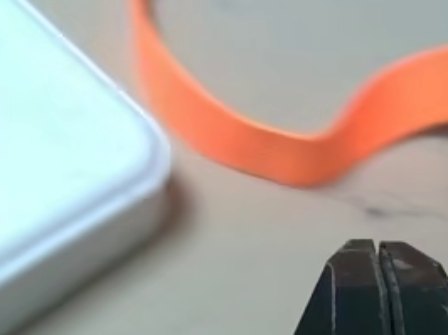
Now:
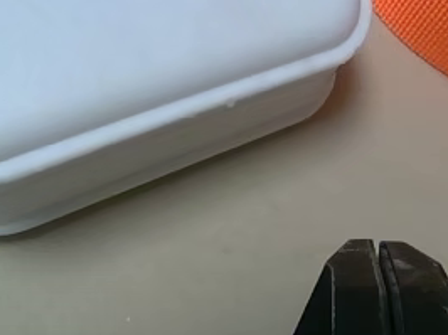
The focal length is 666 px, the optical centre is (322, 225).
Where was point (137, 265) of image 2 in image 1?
out of view
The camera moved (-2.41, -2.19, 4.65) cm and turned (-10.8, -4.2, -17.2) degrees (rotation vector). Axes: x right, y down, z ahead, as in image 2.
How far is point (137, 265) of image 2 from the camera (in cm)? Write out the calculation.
Match in image 1: out of view, so can't triangulate
Depth: about 11.7 cm
